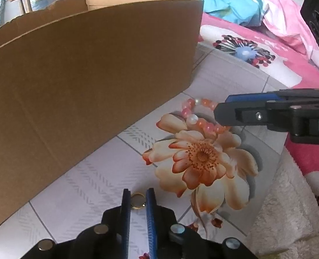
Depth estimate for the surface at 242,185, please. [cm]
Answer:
13.5 centimetres
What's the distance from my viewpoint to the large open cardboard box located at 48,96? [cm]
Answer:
8.1 centimetres
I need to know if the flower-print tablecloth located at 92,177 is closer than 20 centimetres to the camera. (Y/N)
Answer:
Y
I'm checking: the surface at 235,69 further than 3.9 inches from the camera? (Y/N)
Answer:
Y
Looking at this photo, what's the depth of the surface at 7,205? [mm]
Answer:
88 millimetres
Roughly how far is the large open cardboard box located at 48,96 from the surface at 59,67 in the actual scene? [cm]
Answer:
1.7 centimetres
